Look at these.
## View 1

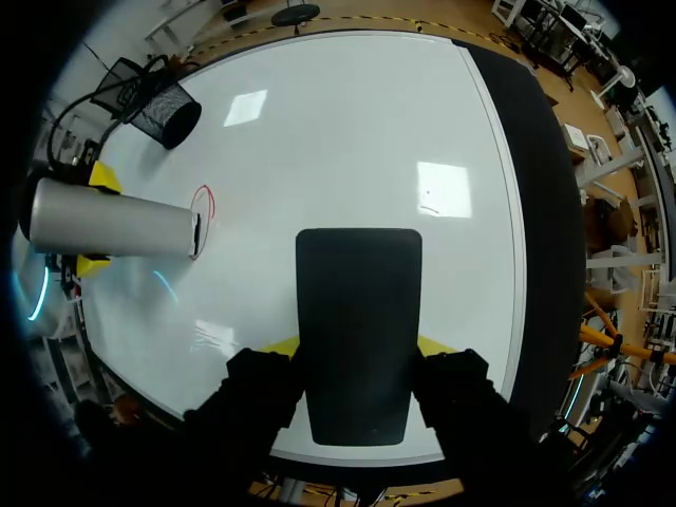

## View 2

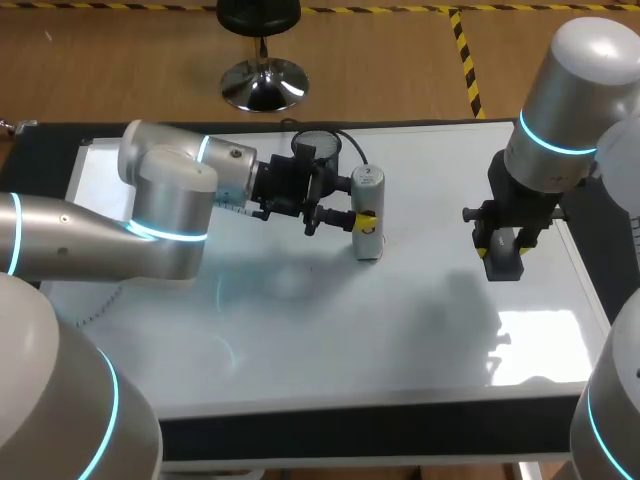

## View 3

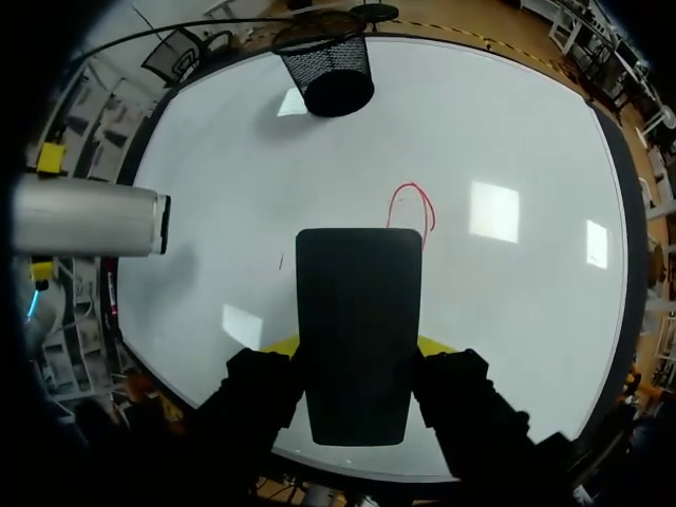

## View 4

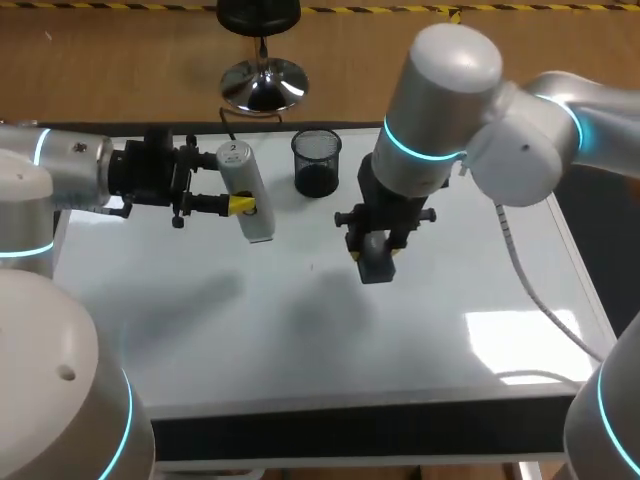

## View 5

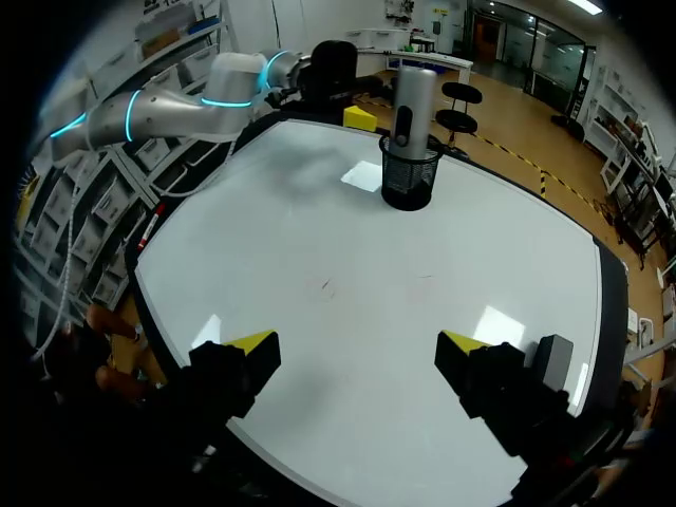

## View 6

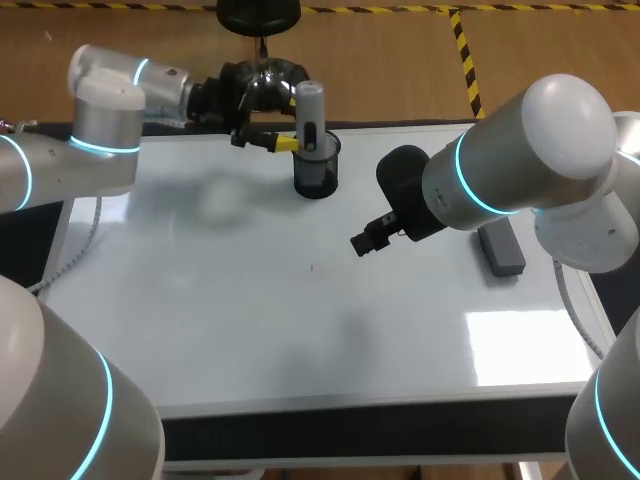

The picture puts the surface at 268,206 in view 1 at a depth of 195 mm.
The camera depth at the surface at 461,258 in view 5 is 280 mm.
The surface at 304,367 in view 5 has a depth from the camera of 228 mm.
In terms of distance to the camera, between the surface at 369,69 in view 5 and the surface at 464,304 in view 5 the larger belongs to the surface at 369,69 in view 5.
